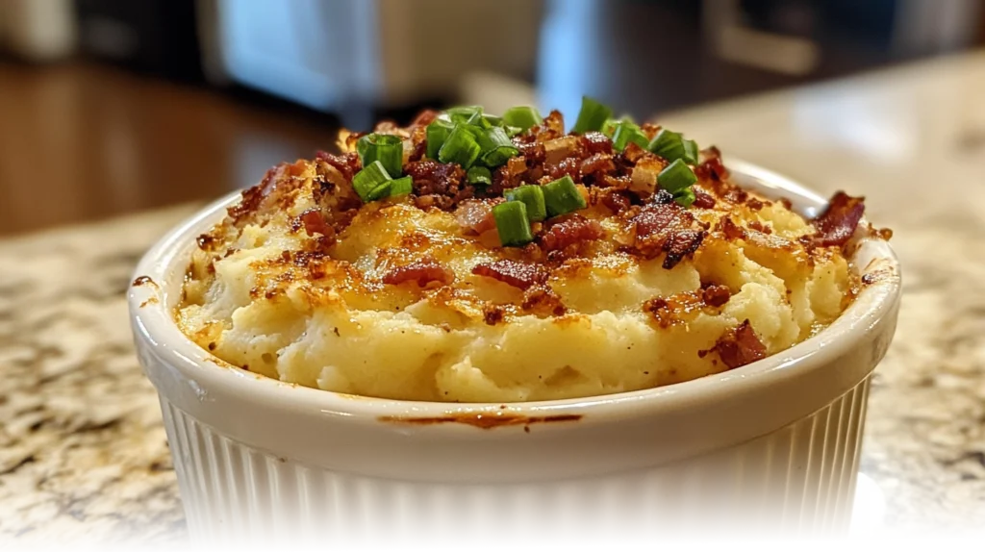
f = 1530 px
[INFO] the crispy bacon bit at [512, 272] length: 1.1 cm
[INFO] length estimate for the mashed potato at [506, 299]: 9.4 cm
